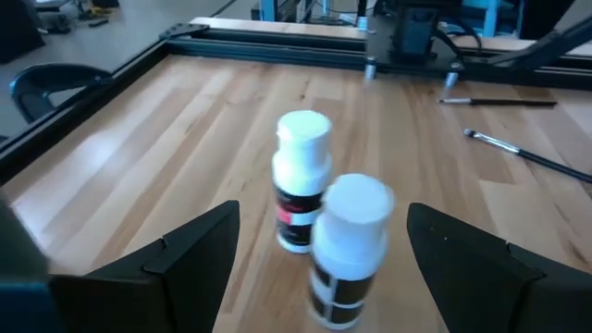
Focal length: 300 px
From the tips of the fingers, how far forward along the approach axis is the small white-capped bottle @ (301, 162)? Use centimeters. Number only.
5.2
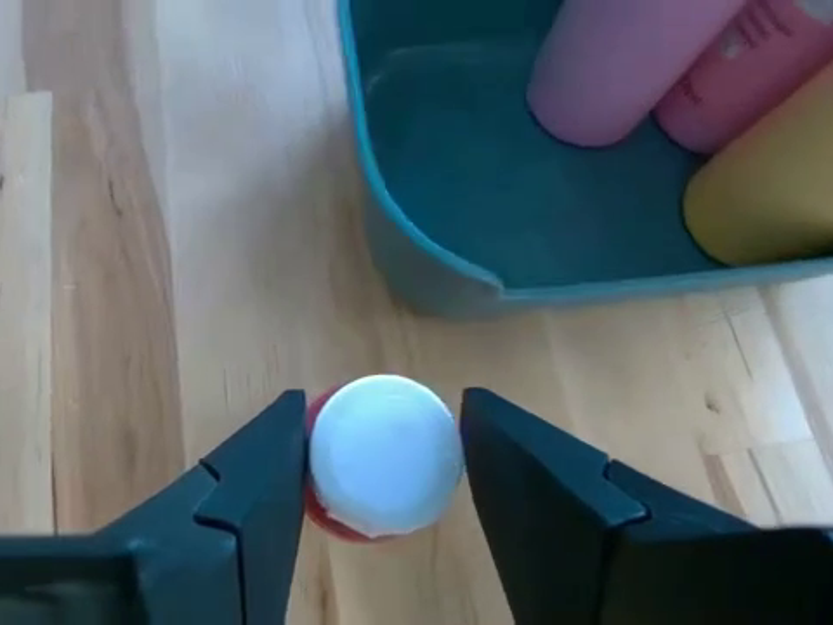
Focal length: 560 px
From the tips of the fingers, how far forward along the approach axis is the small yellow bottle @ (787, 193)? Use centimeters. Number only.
8.4
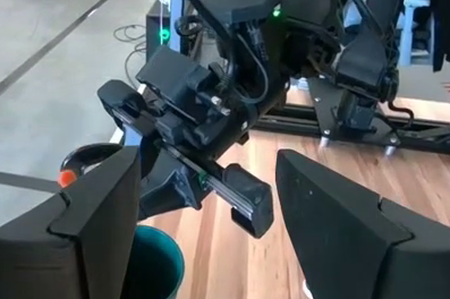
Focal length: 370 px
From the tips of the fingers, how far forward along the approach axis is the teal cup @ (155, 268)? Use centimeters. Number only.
16.9
